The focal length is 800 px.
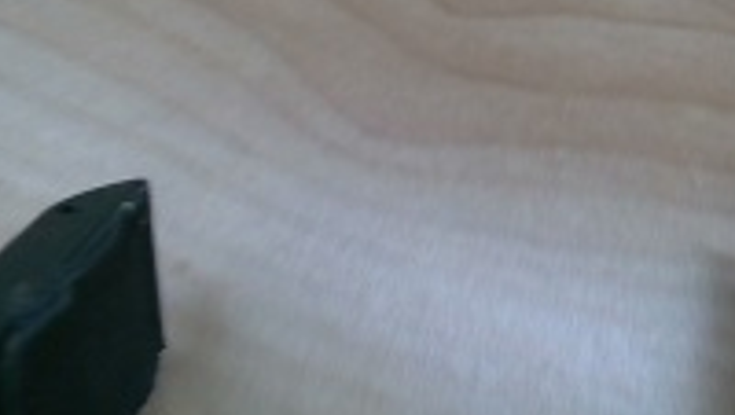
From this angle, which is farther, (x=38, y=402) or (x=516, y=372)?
(x=516, y=372)

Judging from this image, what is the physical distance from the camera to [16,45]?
12.8cm

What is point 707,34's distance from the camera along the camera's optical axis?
0.121 metres

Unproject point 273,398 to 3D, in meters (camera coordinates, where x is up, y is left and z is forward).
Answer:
(-0.025, 0.012, 0.104)

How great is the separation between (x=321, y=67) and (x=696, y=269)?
0.203ft

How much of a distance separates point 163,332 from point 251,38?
0.157 ft

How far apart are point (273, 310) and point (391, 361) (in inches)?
0.68

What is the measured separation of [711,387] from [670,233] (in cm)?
2.1

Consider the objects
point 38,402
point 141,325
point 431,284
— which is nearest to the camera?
point 38,402

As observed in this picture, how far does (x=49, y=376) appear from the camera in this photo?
0.067 meters

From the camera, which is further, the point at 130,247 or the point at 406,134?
the point at 406,134

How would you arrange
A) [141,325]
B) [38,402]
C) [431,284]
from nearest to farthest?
[38,402]
[141,325]
[431,284]

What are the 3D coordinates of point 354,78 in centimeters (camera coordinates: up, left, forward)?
(2.0, 0.2, 12.2)

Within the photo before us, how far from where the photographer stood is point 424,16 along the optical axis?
0.125 m

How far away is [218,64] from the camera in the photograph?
12.4 centimetres

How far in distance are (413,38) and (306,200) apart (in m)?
0.031

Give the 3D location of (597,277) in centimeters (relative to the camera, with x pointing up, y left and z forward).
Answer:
(-0.9, -3.1, 10.8)

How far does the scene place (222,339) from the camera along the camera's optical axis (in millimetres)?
108

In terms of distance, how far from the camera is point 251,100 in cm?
12.1

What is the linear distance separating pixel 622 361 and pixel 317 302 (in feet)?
0.134

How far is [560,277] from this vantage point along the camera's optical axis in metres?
0.108

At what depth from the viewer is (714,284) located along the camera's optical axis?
10.6 centimetres

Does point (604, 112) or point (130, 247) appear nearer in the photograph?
point (130, 247)
